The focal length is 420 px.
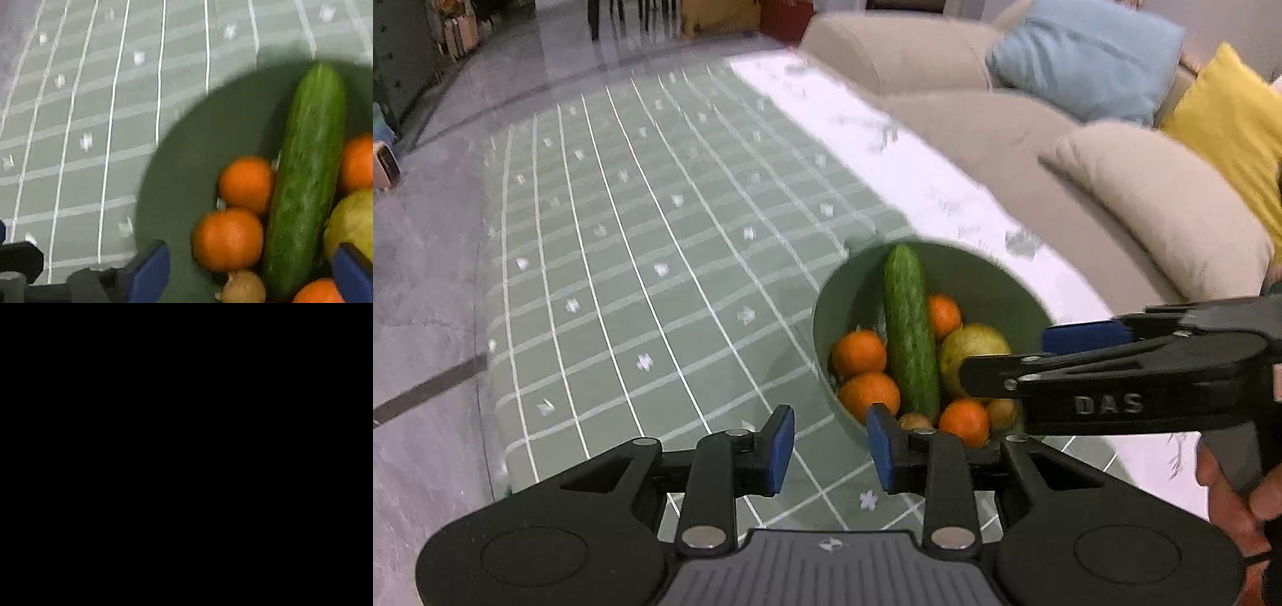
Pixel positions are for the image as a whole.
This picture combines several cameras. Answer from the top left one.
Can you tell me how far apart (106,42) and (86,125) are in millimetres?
117

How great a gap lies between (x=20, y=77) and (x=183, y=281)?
14.48 inches

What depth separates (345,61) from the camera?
24.3 cm

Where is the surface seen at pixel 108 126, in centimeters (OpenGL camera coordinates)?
(-7.4, 2.3, -39.4)

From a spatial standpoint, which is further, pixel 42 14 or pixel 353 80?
pixel 42 14

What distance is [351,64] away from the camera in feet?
0.796

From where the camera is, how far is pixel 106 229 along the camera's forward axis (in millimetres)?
334

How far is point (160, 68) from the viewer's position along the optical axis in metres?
0.413

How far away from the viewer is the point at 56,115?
0.430 metres

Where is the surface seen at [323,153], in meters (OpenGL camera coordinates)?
(0.080, -0.001, -0.239)

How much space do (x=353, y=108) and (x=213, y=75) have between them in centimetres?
15.3

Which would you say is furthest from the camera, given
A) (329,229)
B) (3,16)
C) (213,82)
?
(3,16)

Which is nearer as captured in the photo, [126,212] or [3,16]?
[126,212]

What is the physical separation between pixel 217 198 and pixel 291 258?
0.077 meters

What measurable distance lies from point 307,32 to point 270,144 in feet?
0.473

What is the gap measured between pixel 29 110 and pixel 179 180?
26.0cm

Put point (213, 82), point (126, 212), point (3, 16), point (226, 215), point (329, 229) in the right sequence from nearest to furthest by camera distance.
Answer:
point (329, 229)
point (226, 215)
point (126, 212)
point (213, 82)
point (3, 16)

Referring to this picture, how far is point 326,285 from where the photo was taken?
22.1 cm

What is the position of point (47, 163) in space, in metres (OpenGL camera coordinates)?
(-0.137, -0.012, -0.398)

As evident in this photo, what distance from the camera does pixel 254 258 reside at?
252 mm

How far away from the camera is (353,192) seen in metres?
0.244

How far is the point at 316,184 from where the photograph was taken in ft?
0.779
